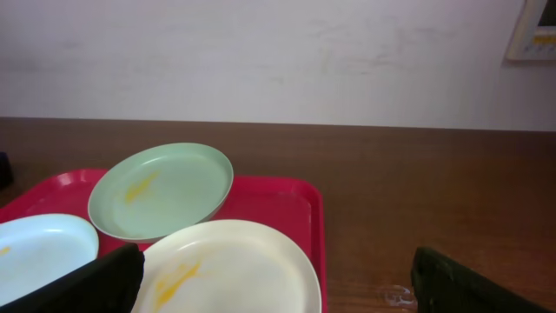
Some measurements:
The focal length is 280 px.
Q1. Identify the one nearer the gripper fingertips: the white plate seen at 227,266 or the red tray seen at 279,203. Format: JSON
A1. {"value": "white plate"}

